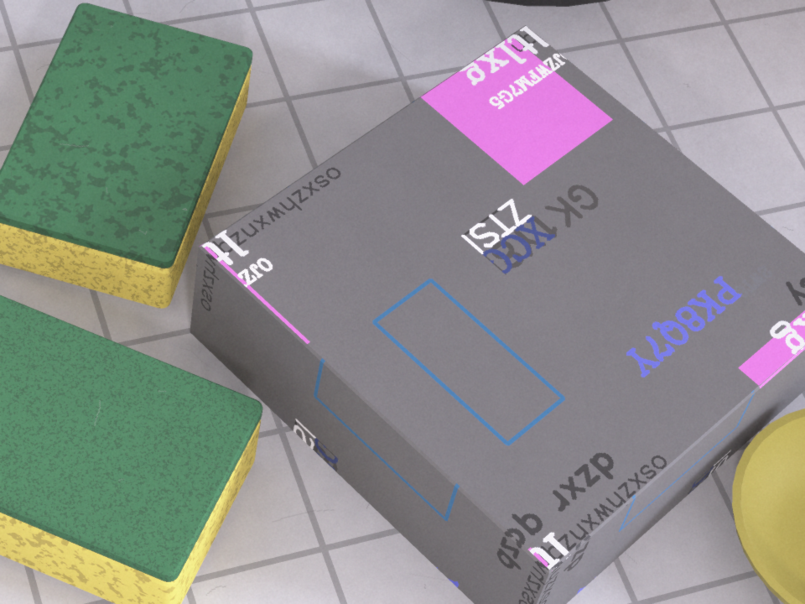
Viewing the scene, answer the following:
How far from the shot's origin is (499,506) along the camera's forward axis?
2.121 ft

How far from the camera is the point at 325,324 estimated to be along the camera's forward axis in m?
0.677

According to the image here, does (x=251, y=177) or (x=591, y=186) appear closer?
(x=591, y=186)

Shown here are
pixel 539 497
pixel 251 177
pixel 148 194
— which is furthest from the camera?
pixel 251 177

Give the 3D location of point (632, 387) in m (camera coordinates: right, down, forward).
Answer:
(0.075, 0.028, 0.679)

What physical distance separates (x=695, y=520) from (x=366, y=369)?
0.434 ft

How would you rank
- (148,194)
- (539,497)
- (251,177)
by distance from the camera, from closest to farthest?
(539,497), (148,194), (251,177)

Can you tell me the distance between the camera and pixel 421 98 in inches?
29.09

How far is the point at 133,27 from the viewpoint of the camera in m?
0.767

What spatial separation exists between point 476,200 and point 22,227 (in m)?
0.156

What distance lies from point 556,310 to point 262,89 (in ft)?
0.563

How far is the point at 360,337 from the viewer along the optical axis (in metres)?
0.676

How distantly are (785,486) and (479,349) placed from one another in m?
0.125

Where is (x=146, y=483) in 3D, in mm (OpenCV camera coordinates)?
(-80, 57, 653)

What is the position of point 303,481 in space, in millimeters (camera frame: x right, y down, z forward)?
(-34, 60, 702)

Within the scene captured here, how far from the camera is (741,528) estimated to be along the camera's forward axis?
0.688 m

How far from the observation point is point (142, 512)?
64.7 centimetres

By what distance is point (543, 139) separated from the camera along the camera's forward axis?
28.97 inches

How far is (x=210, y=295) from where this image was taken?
2.303ft

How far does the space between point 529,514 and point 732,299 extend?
0.116 metres

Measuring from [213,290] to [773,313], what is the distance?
0.190 m

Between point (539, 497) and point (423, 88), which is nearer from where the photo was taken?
point (539, 497)
